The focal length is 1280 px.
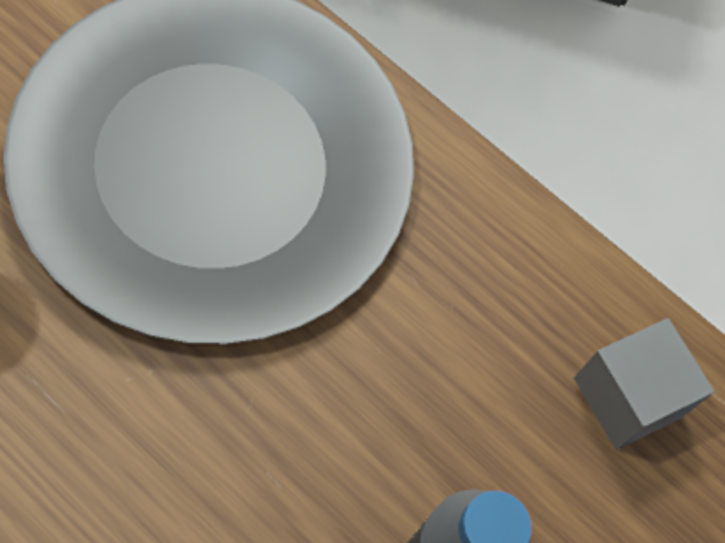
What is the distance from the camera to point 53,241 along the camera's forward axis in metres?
0.717

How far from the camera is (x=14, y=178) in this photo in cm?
72.6

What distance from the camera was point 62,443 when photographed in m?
0.689

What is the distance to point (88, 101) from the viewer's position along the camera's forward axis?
0.763 m

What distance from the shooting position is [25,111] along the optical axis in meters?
0.745

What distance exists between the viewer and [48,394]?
69.8cm

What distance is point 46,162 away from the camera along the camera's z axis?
0.739 m

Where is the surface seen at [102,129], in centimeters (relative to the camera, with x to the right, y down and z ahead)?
(-15.7, -8.6, 76.2)

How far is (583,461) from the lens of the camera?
726mm

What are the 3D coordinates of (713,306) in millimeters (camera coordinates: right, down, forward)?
(496, 49, 1846)

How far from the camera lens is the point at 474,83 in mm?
1941
